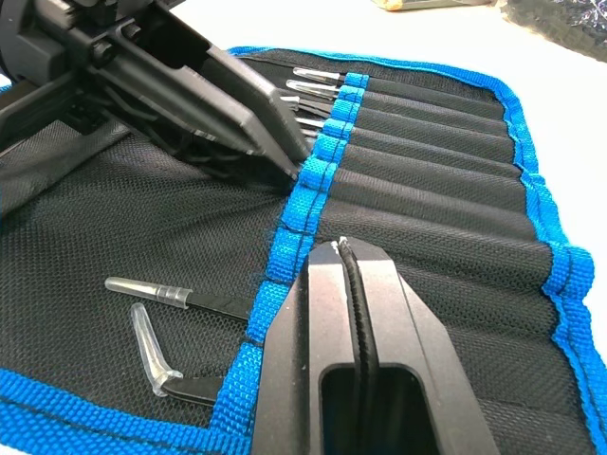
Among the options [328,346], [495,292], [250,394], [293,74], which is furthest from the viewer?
[293,74]

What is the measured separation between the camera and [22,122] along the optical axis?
0.358 ft

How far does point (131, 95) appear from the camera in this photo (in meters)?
0.111

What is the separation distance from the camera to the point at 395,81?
20.9 cm

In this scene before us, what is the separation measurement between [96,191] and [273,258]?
7.2 cm

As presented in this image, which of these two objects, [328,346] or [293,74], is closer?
[328,346]

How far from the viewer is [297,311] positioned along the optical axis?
69mm

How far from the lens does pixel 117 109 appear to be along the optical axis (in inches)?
4.76

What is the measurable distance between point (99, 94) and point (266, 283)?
8.2 cm

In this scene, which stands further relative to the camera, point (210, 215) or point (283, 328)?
point (210, 215)

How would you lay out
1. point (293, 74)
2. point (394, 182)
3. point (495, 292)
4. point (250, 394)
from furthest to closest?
point (293, 74) → point (394, 182) → point (495, 292) → point (250, 394)

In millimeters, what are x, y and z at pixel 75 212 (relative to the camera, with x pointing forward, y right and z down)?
(127, -78, -5)

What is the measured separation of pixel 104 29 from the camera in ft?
0.361

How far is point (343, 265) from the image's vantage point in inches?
3.18

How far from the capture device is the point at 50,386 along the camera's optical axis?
88 millimetres

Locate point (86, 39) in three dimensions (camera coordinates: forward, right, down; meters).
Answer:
(0.106, -0.062, -0.054)

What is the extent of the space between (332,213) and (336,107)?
79 mm

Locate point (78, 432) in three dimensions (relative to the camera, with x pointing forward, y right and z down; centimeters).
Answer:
(8.2, -4.9, 4.5)

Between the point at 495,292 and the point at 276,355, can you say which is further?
the point at 495,292

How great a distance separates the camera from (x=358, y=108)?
0.187m

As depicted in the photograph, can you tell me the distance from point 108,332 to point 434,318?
3.30 inches

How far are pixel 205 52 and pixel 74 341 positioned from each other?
10.2 centimetres

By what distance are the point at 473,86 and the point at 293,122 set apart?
0.132 metres
